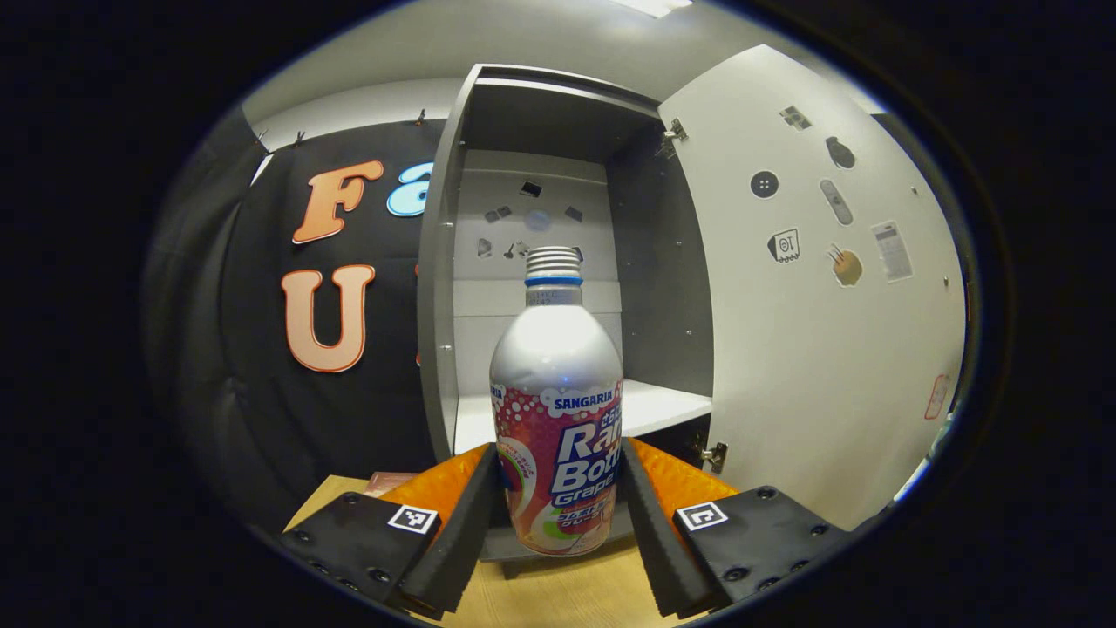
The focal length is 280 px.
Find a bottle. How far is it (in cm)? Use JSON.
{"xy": [558, 419], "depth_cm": 9.6}
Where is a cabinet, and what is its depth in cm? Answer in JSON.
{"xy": [540, 227], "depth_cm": 56.9}
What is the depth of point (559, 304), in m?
0.11
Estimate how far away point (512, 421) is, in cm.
10.2
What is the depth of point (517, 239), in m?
0.55
